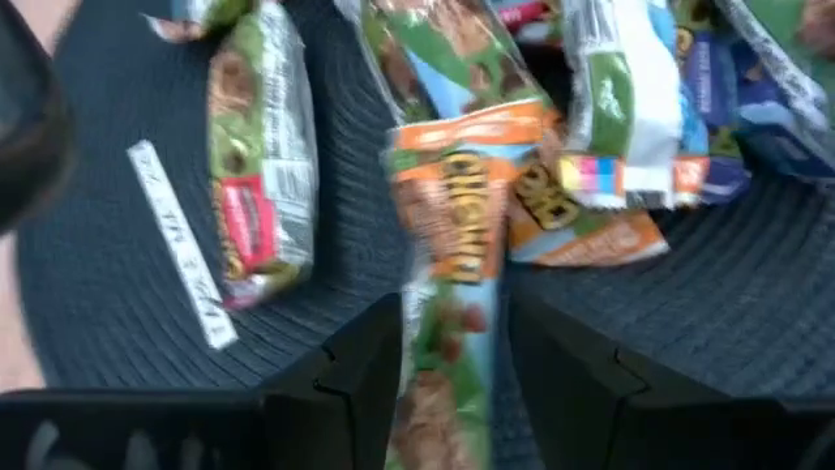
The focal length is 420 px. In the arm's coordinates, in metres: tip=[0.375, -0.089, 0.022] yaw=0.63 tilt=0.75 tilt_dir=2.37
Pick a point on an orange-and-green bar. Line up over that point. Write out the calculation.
Orange-and-green bar: at (449, 248)
Spot straight below the gripper: (459, 313)
Offset right in the image ≈ -0.002 m
Offset up in the image ≈ 0.015 m
Image right, in the arm's axes = (cos(yaw), sin(yaw)) = (cos(0.63), sin(0.63)) = (0.808, 0.589)
Image up, in the arm's axes = (-sin(yaw), cos(yaw)) = (-0.589, 0.808)
Move = offset right × image right + offset up × image up = -0.002 × (0.808, 0.589) + 0.015 × (-0.589, 0.808) = (-0.010, 0.011) m
Target = tip + move = (0.375, -0.089) + (-0.010, 0.011) = (0.365, -0.078) m
Distance to move = √((-0.010)² + 0.011²) = 0.015 m
Lined up before moving (within 0.02 m)? 0.015 < 0.02, so yes
